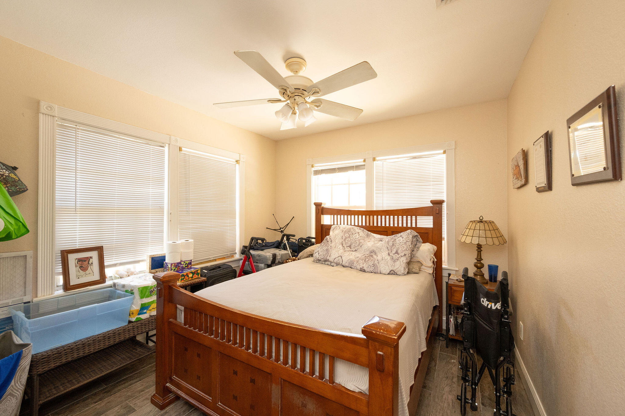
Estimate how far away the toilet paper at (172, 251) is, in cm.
231.7
